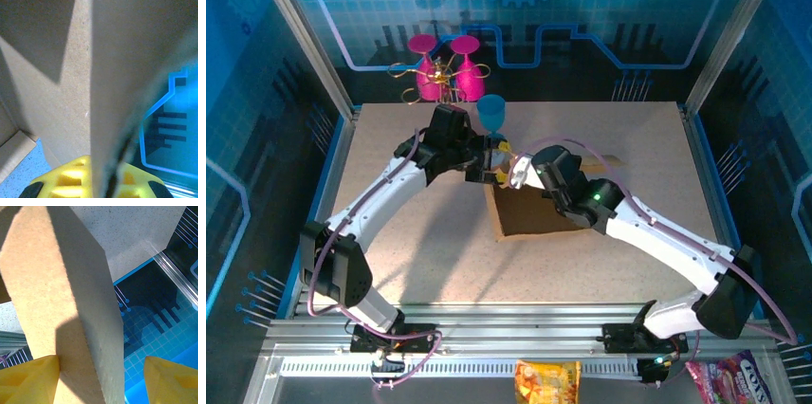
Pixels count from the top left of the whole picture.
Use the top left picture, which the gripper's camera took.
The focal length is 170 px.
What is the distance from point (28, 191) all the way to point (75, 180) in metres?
0.02

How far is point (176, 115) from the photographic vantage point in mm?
530

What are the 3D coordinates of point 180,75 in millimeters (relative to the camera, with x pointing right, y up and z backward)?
(233, 66, -480)

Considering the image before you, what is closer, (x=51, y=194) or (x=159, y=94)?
(x=51, y=194)

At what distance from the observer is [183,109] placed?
51.4cm

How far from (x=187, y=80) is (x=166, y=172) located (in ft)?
1.21

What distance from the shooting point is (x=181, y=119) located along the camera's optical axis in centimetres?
52.7

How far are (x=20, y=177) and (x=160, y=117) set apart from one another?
444 mm

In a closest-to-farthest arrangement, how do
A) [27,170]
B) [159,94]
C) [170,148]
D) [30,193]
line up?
[30,193] → [27,170] → [159,94] → [170,148]

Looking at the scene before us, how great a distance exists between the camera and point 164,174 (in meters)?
0.64

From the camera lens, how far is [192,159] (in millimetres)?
561

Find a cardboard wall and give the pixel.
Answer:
[125,62]

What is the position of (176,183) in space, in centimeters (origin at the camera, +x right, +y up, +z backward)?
(29.4, -32.3, -62.9)

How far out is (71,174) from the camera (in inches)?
2.78

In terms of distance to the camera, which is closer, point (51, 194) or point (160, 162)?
point (51, 194)

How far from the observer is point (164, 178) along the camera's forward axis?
0.65 m

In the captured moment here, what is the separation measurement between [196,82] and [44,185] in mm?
508
